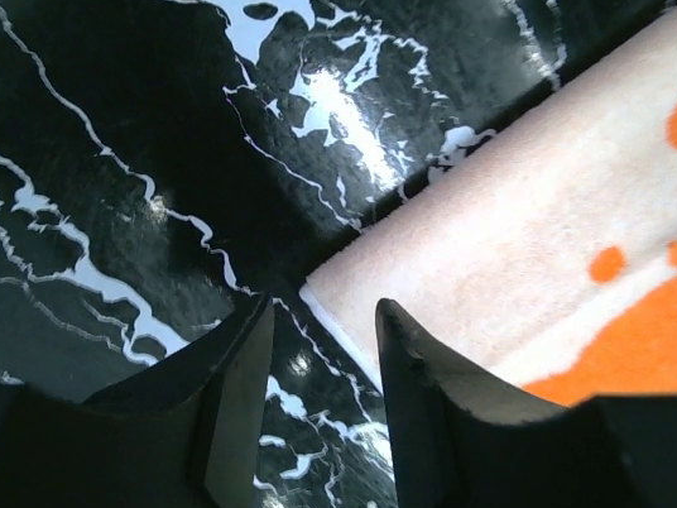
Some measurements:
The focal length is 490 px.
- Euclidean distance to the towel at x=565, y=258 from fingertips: 0.111 m
